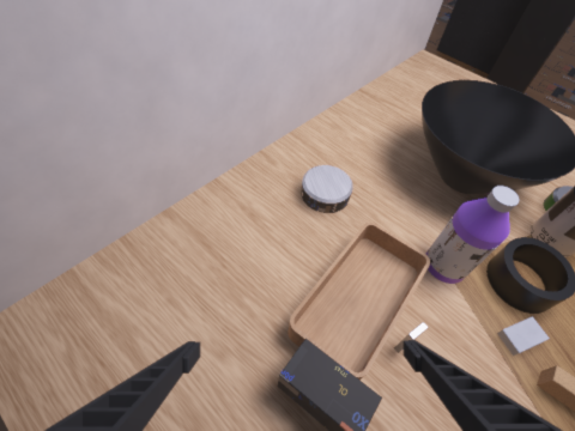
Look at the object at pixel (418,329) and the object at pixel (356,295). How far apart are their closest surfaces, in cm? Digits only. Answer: 1.6
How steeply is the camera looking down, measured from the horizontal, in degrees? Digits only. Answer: 53
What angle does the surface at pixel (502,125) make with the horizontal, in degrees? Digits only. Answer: 57
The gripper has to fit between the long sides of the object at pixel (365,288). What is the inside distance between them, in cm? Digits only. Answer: 9.8
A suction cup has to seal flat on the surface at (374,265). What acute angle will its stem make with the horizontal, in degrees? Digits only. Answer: 90
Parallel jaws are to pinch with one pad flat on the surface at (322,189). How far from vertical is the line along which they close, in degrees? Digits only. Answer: 0
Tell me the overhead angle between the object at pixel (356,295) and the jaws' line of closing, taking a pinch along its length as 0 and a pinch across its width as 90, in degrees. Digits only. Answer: 53
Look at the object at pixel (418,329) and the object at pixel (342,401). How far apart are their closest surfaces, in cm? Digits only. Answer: 7.6
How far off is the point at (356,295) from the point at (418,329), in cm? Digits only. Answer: 10.0
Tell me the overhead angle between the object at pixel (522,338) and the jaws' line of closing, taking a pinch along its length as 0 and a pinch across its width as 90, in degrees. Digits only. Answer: 21
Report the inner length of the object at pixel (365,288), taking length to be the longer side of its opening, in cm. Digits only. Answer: 19.3
